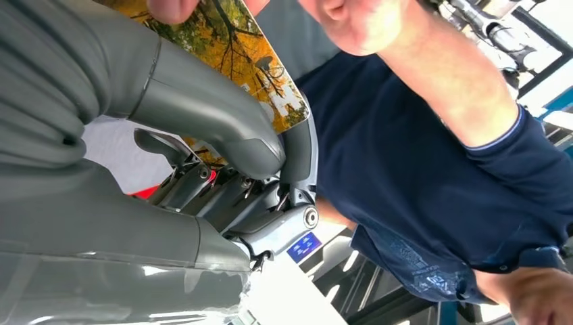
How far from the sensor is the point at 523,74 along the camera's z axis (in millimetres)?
1629

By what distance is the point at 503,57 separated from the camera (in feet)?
5.469

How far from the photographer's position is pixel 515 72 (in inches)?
64.48

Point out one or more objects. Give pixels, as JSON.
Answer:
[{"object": "autumn-tree card", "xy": [236, 55]}]
